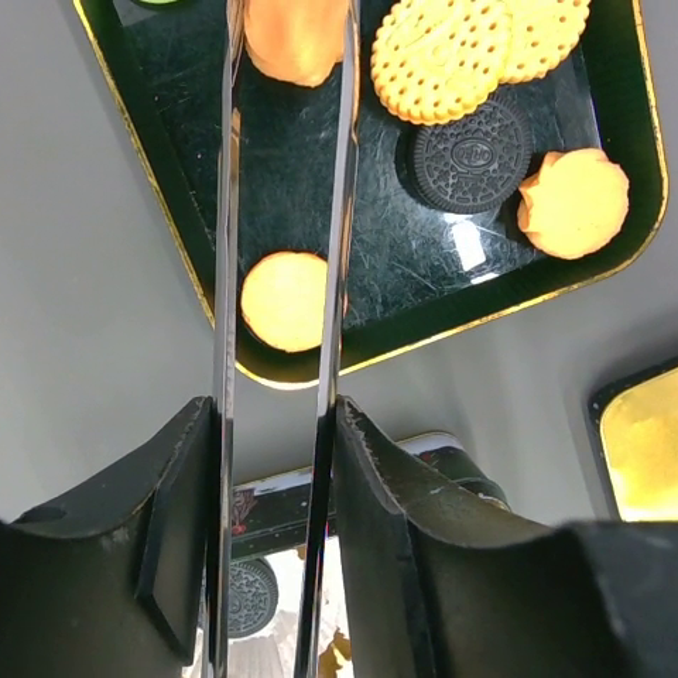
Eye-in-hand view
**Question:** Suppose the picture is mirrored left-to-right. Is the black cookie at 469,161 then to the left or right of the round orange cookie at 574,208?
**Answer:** right

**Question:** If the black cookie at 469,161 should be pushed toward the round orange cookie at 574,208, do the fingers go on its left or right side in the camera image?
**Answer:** left

